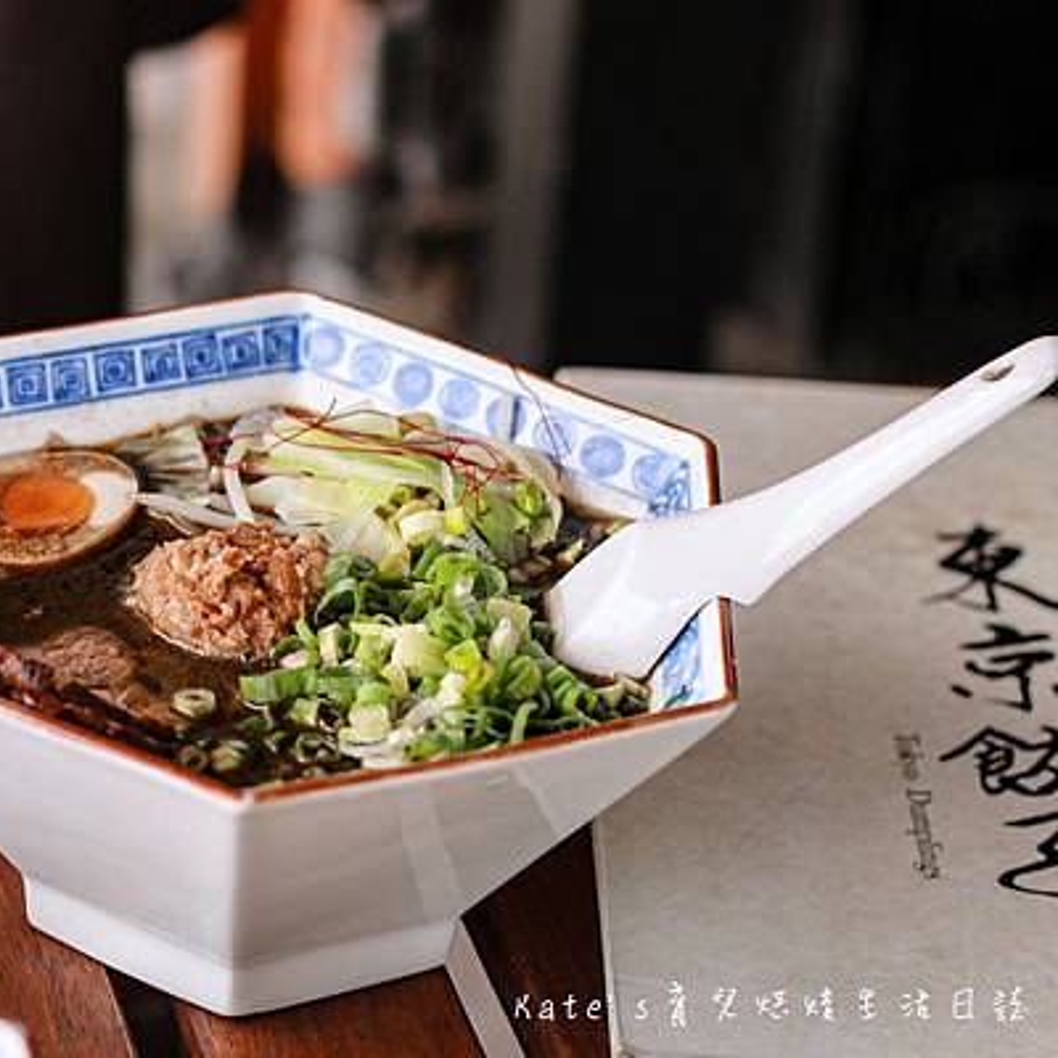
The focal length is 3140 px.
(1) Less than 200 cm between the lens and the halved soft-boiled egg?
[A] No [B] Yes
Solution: B
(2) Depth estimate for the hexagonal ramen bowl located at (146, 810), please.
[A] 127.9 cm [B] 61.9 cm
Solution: B
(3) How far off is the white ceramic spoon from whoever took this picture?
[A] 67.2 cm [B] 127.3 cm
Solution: A
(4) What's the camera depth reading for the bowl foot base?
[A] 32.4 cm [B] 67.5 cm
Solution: B
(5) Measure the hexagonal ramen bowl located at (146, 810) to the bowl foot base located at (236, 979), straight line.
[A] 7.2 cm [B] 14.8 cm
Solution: A
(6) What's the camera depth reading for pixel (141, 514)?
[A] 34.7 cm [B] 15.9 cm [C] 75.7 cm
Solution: C
